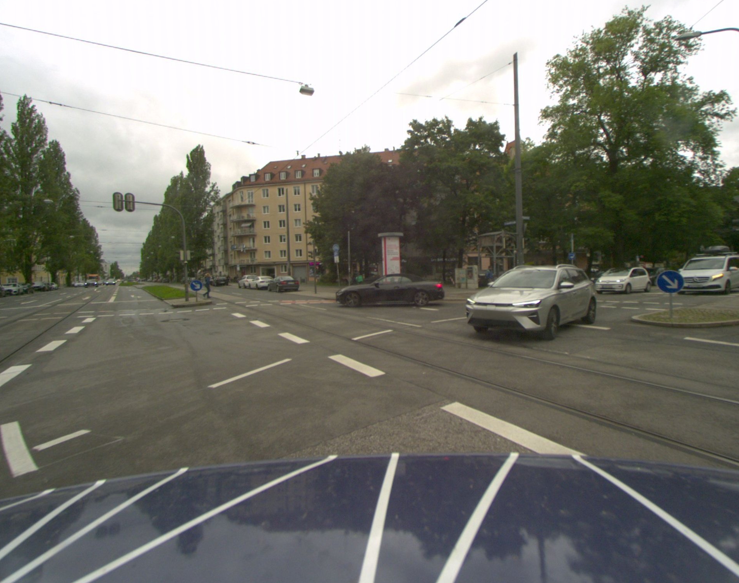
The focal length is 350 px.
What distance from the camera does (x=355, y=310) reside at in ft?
48.5

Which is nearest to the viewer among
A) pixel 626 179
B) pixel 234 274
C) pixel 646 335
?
pixel 646 335

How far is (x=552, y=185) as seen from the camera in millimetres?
31341

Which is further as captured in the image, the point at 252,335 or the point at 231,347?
the point at 252,335

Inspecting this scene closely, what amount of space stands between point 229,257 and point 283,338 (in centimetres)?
7296

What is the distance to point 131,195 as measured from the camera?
67.1 ft

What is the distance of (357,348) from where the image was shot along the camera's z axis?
24.6 ft

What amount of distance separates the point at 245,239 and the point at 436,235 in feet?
152

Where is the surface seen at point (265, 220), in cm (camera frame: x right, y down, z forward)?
(-1865, -1303, 6541)

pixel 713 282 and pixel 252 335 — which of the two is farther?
pixel 713 282

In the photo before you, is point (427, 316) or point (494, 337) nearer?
point (494, 337)

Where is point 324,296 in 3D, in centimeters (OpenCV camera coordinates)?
(-282, 32, 2346)

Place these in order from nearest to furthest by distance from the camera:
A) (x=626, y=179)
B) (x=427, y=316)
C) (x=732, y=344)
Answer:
(x=732, y=344), (x=427, y=316), (x=626, y=179)

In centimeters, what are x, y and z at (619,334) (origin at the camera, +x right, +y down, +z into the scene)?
(557, 97, 746)

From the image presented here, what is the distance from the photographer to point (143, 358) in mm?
7787

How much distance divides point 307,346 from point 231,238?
72.7 metres

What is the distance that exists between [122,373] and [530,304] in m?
7.65

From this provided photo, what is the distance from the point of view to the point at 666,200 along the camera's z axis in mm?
27071

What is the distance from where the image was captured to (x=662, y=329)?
8.28 meters

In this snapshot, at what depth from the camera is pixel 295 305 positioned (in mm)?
17632

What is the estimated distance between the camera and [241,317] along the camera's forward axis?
13.5 m

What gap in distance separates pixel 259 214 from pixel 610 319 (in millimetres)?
63746

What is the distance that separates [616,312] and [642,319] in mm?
2362
